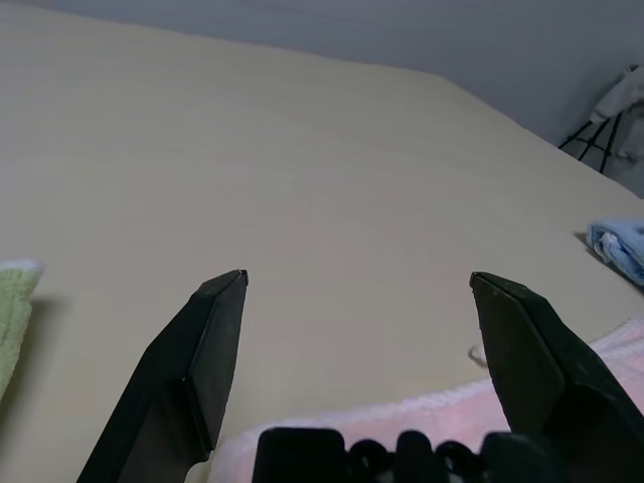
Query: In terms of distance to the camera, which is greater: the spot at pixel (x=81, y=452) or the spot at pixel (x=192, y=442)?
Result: The spot at pixel (x=81, y=452).
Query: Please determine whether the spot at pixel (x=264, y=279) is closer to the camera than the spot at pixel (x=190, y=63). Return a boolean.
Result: True
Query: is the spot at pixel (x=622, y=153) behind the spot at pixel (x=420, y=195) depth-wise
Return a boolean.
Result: True
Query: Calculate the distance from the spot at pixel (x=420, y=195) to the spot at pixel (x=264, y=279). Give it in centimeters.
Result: ~25.1 cm.
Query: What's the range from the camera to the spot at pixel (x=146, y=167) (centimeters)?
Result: ~37.3 cm.
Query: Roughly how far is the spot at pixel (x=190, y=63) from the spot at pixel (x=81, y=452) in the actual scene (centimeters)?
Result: ~63.4 cm.
